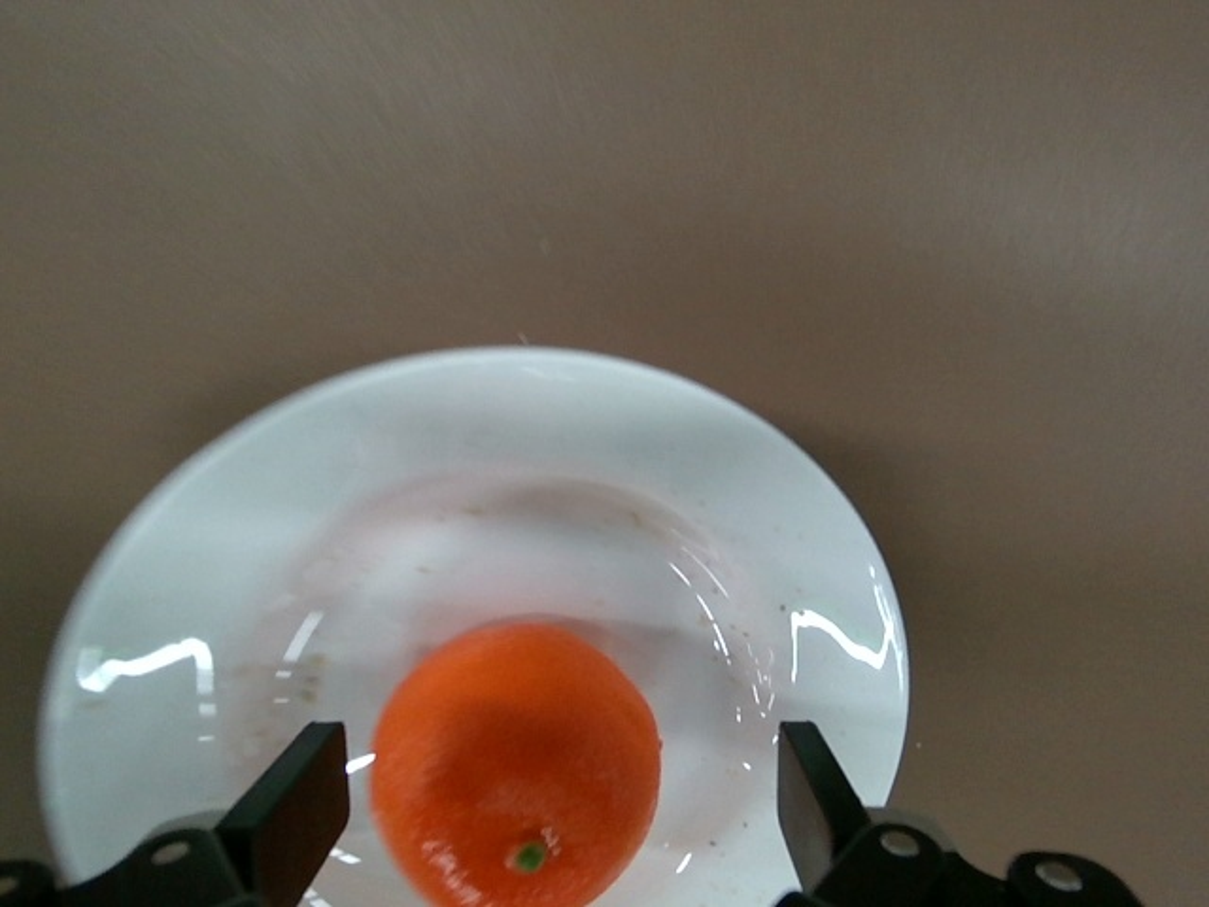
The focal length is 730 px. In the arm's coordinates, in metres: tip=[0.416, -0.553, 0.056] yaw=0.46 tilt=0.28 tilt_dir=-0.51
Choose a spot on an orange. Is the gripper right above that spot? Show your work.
Orange: pixel (516, 760)
Where the gripper would land: (559, 705)
Gap right in the picture ≈ -0.011 m
Gap up in the picture ≈ -0.007 m
Picture right, in the arm's axes = (cos(yaw), sin(yaw)) = (cos(0.46), sin(0.46)) = (0.896, 0.444)
Picture up, in the arm's axes = (-sin(yaw), cos(yaw)) = (-0.444, 0.896)
Move = gap right × picture right + gap up × picture up = -0.011 × (0.896, 0.444) + (-0.007) × (-0.444, 0.896) = (-0.007, -0.011) m
New position = tip + move = (0.416, -0.553) + (-0.007, -0.011) = (0.409, -0.564) m
Distance to move = √((-0.007)² + (-0.011)²) = 0.013 m
Lined up (within 0.02 m)? 0.013 < 0.02, so yes
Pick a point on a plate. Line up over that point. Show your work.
Plate: pixel (210, 548)
Where the gripper would land: (559, 705)
Gap right in the picture ≈ -0.084 m
Gap up in the picture ≈ 0.034 m
Picture right, in the arm's axes = (cos(yaw), sin(yaw)) = (cos(0.46), sin(0.46)) = (0.896, 0.444)
Picture up, in the arm's axes = (-sin(yaw), cos(yaw)) = (-0.444, 0.896)
Move = gap right × picture right + gap up × picture up = -0.084 × (0.896, 0.444) + 0.034 × (-0.444, 0.896) = (-0.090, -0.007) m
New position = tip + move = (0.416, -0.553) + (-0.090, -0.007) = (0.326, -0.560) m
Distance to move = √((-0.090)² + (-0.007)²) = 0.090 m
Lined up to begin with (within 0.02 m)? 0.090 ≥ 0.02, so no
